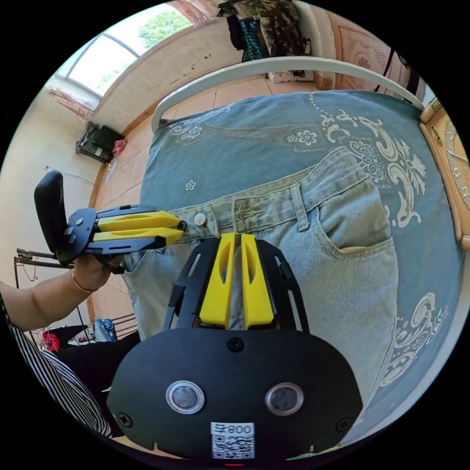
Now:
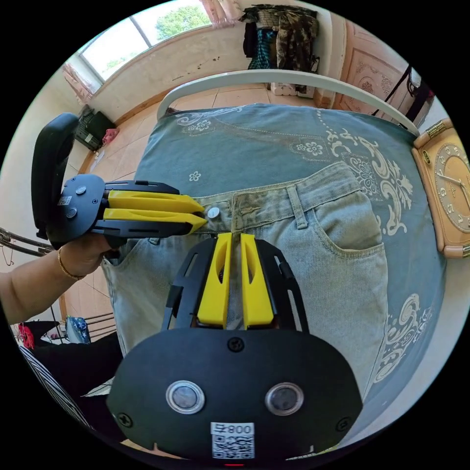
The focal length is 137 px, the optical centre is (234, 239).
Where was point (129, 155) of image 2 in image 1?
[141, 163]
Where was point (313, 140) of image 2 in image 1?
[305, 128]
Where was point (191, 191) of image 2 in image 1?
[188, 200]
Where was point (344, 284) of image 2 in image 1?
[342, 287]
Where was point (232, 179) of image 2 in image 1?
[223, 184]
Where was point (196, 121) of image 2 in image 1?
[188, 128]
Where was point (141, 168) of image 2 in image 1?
[145, 182]
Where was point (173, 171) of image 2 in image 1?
[172, 182]
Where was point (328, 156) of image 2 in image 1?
[323, 144]
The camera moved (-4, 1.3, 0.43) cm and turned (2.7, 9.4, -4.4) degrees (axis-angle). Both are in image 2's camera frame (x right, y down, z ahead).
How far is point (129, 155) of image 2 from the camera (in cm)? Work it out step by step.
In image 1: (141, 163)
Lens distortion: too large to triangulate
Depth ≈ 101.4 cm
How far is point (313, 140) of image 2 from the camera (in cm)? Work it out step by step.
In image 1: (305, 128)
Lens distortion: too large to triangulate
Depth ≈ 18.3 cm
